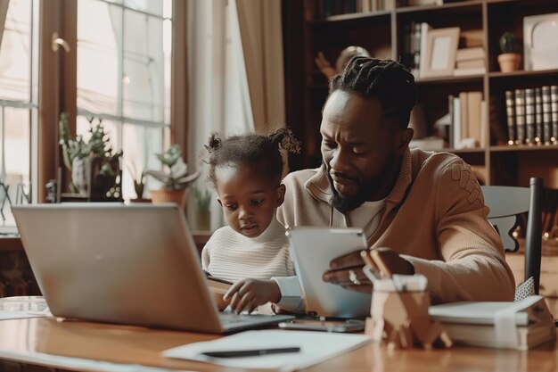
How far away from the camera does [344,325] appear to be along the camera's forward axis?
1.13 m

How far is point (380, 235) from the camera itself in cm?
159

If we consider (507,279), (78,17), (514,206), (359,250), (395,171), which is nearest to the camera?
(359,250)

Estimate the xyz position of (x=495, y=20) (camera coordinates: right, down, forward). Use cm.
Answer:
(101, -77, 355)

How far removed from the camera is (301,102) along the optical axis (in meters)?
3.94

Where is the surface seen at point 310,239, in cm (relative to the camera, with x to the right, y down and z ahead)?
(5, 8, 109)

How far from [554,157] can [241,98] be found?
1.48 metres

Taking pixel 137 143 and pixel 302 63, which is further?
pixel 302 63

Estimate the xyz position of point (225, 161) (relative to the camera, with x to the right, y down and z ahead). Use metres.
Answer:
(-0.11, -0.05, 1.54)

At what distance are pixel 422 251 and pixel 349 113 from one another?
1.05 feet

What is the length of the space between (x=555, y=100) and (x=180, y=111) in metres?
1.67

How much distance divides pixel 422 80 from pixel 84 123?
5.20 feet

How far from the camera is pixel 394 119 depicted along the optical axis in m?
1.62

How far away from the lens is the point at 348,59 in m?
3.83

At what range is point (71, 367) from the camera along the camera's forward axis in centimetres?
90

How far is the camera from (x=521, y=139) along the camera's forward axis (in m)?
3.43

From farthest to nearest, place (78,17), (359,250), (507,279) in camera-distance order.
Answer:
1. (78,17)
2. (507,279)
3. (359,250)

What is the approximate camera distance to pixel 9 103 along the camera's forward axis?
2.74 m

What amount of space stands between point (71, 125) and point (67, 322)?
1.79 meters

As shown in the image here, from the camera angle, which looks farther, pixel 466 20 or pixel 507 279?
pixel 466 20

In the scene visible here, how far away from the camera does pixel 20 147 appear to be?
2791 millimetres

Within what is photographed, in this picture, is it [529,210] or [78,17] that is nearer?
[529,210]

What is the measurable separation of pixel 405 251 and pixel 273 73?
2.22 metres
